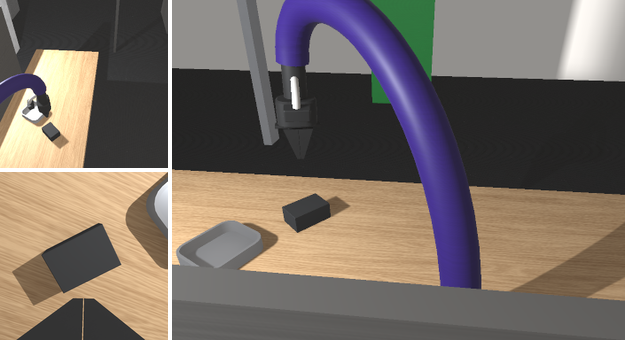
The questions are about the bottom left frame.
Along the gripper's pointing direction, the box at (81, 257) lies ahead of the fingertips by 0.115 meters.
